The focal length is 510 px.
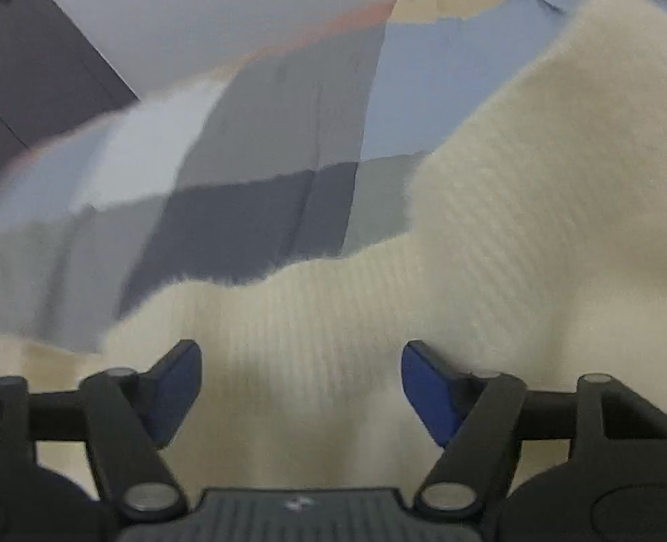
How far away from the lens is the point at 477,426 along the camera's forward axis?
81mm

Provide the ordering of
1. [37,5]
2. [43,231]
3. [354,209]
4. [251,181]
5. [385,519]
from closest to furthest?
1. [385,519]
2. [354,209]
3. [251,181]
4. [43,231]
5. [37,5]

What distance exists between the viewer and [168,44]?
1.135 m

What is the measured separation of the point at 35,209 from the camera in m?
0.664

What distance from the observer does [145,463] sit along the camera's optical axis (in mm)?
67

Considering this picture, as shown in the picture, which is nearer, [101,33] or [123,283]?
[123,283]

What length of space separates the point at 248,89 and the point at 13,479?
0.520 m

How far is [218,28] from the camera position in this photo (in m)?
1.076

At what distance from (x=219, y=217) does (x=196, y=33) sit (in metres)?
0.896

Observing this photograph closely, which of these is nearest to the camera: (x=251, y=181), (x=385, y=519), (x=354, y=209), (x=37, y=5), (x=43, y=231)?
(x=385, y=519)

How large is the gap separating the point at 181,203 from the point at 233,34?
80.1cm

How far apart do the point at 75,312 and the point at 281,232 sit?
0.232 m

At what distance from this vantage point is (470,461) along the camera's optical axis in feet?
0.230

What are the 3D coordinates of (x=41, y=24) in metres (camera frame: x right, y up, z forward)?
(-0.789, 0.668, 1.116)

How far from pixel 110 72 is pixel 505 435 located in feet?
4.665

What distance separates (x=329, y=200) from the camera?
1.123 ft

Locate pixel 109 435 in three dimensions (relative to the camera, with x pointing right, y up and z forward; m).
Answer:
(-0.035, -0.027, 0.074)

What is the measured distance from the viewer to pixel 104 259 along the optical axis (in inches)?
18.36

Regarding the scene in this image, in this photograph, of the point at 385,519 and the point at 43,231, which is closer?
the point at 385,519

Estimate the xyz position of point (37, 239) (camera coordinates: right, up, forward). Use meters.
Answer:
(-0.385, 0.037, 0.591)

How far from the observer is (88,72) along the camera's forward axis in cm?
123.4

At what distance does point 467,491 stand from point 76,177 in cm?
70.7

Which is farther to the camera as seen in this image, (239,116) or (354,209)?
(239,116)
